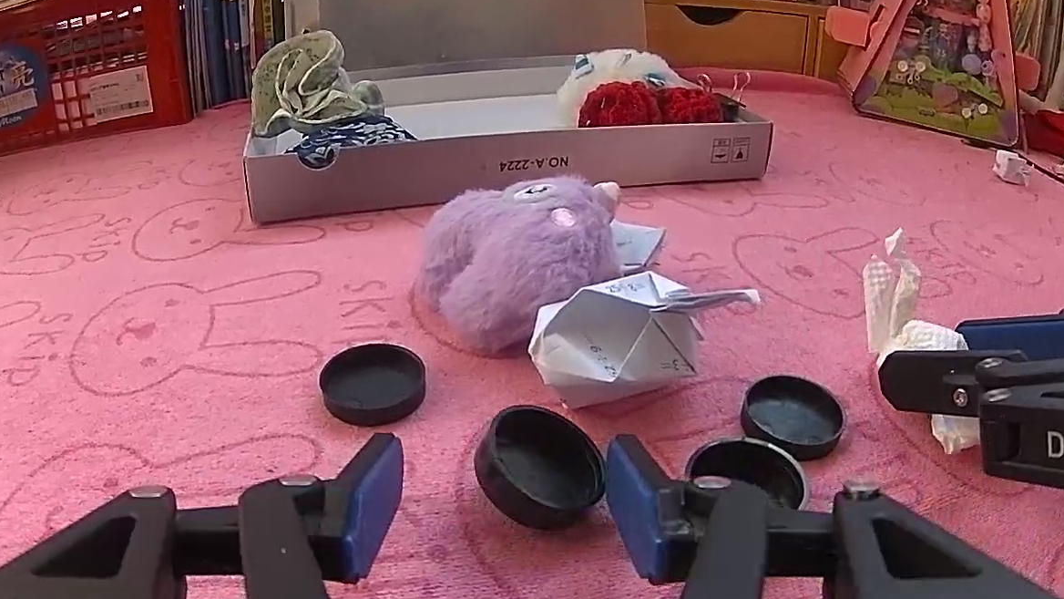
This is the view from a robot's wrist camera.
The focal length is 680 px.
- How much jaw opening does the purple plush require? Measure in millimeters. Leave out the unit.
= 75
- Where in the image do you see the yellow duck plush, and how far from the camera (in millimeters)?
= not in view
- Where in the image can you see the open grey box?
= (508,165)
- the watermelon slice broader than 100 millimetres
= not visible
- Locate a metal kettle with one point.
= no metal kettle in this image
